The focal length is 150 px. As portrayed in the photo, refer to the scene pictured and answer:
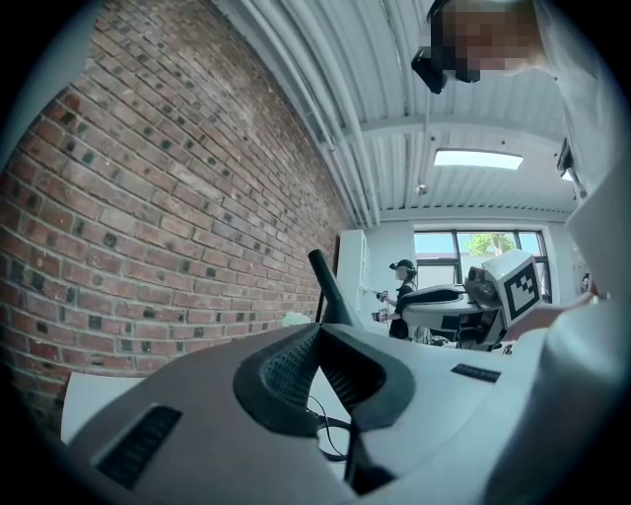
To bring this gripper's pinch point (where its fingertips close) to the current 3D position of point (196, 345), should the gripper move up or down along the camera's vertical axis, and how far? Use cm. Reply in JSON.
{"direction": "down", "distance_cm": 30.4}

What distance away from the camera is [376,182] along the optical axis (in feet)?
7.178

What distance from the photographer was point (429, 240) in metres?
2.559

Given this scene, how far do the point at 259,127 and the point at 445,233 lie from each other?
3424 millimetres

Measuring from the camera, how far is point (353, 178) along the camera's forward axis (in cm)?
168.7

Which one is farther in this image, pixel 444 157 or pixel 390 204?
pixel 390 204

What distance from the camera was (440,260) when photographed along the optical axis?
7.787 ft

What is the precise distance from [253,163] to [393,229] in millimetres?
2714

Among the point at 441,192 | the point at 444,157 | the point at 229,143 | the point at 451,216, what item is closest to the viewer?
the point at 229,143

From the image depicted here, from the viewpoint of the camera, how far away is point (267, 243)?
79.0cm

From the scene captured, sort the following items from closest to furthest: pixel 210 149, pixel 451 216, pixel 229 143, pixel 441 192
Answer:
1. pixel 210 149
2. pixel 229 143
3. pixel 441 192
4. pixel 451 216

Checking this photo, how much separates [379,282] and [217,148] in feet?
8.891

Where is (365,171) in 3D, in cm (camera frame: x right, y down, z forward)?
(55.0, -90.7, 154.3)

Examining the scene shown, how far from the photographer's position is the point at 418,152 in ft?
4.877

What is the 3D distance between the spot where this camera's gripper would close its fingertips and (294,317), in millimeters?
557

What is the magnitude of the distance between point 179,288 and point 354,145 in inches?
78.94

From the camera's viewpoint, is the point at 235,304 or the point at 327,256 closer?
the point at 235,304

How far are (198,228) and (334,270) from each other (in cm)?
147.1

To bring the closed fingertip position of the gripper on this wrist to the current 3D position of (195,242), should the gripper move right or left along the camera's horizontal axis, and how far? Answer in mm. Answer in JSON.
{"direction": "left", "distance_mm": 442}

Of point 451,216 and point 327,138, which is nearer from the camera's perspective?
point 327,138

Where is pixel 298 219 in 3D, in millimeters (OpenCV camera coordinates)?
(-136, -226, 1062)

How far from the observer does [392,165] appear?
5.896ft

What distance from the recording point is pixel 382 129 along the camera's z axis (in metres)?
1.178

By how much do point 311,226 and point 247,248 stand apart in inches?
25.75

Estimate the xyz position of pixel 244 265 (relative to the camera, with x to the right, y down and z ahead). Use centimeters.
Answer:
(-33.6, 7.1, 64.7)

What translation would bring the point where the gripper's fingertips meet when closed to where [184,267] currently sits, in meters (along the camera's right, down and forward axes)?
(-0.460, 0.006, 0.303)

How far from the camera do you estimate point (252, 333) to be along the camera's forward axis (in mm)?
668
